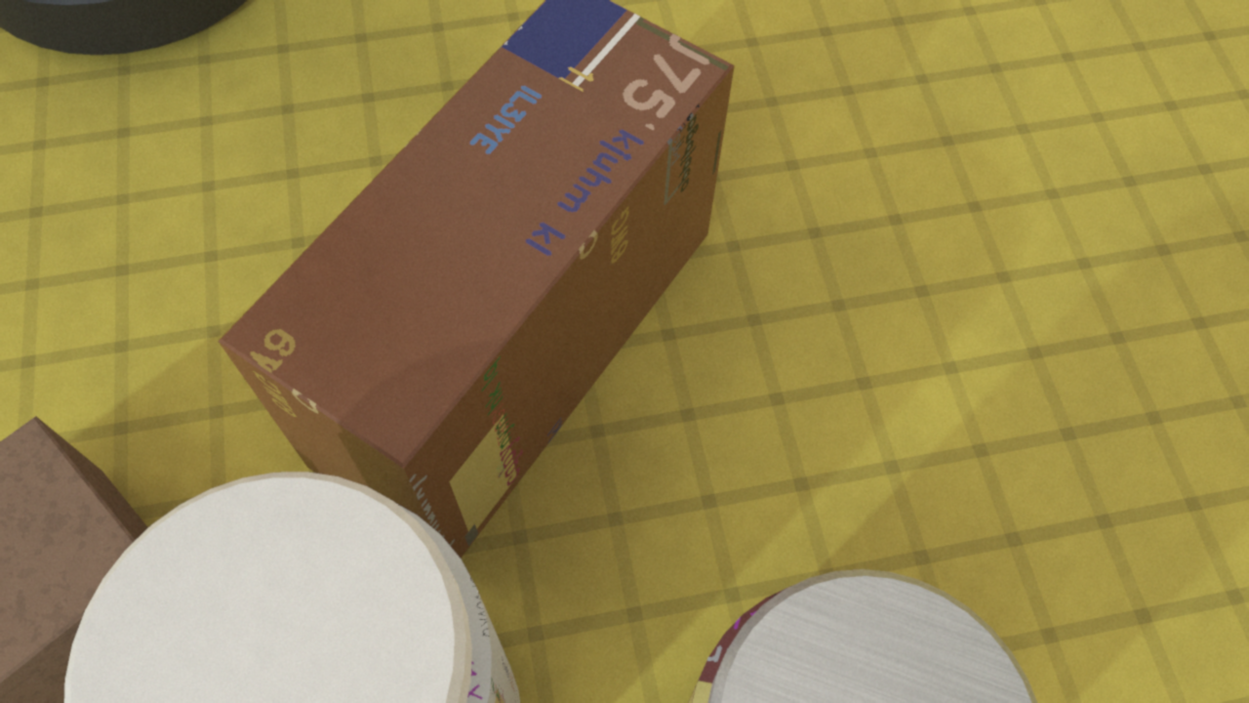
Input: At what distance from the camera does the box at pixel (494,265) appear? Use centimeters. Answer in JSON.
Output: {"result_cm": 28.0}
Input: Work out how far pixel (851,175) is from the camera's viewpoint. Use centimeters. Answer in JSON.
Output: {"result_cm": 40.8}
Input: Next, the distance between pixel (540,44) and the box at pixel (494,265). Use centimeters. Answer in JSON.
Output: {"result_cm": 7.6}
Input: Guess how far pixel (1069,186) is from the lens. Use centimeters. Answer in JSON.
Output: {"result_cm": 40.7}
